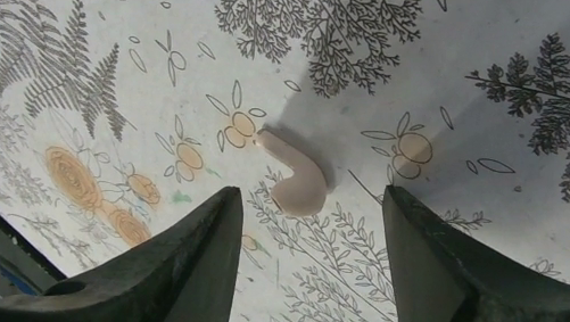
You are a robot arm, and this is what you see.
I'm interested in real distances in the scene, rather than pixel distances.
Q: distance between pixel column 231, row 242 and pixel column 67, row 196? ~0.178 m
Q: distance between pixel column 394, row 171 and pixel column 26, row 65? ~0.176 m
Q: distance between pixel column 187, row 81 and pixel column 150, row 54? ~0.017 m
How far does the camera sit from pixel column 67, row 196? ~0.277 m
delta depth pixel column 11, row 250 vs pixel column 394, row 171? ~0.233 m
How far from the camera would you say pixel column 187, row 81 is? ~0.173 m
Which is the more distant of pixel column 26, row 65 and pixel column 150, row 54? pixel column 26, row 65
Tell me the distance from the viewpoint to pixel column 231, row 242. ~0.133 m
